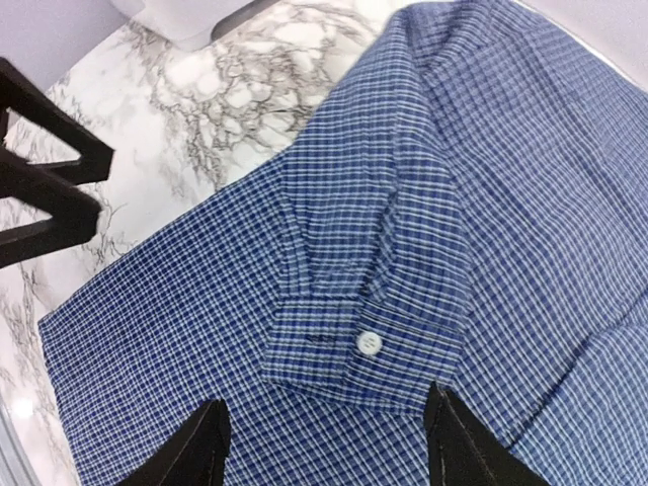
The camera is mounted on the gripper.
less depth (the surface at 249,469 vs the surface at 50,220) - the surface at 50,220
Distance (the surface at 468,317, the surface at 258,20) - 35.0 centimetres
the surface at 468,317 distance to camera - 19.3 centimetres
